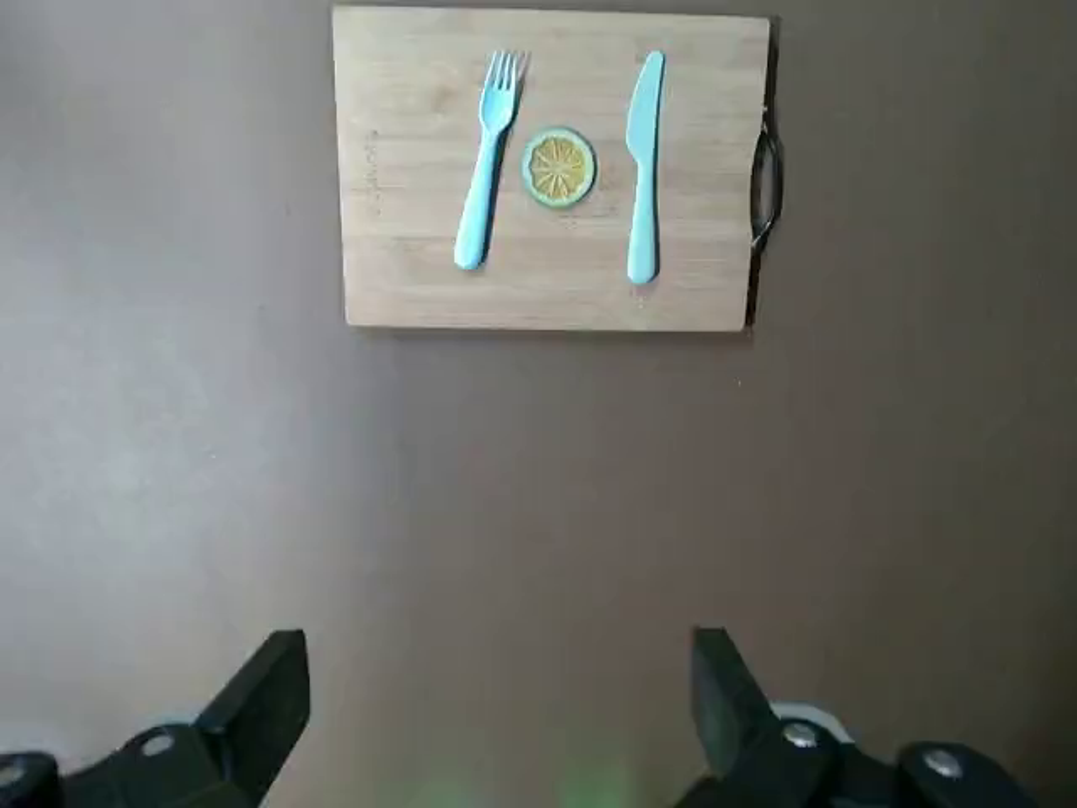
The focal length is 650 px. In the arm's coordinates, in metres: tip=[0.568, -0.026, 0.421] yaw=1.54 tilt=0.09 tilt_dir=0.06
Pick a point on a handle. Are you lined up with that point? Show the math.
Handle: at (468, 251)
Going straight down, the gripper lands at: (528, 369)
Error right in the image: about -0.046 m
Error up in the image: about 0.100 m
Image right, in the arm's axes = (cos(yaw), sin(yaw)) = (cos(1.54), sin(1.54)) = (0.031, 1.000)
Image up, in the arm's axes = (-sin(yaw), cos(yaw)) = (-1.000, 0.031)
Move = error right * image right + error up * image up = -0.046 * (0.031, 1.000) + 0.100 * (-1.000, 0.031) = (-0.101, -0.043) m
Target = tip + move = (0.568, -0.026) + (-0.101, -0.043) = (0.467, -0.069) m
Length of the move = sqrt((-0.101)^2 + (-0.043)^2) = 0.110 m
Lined up (within 0.02 m)? 0.110 >= 0.02, so no
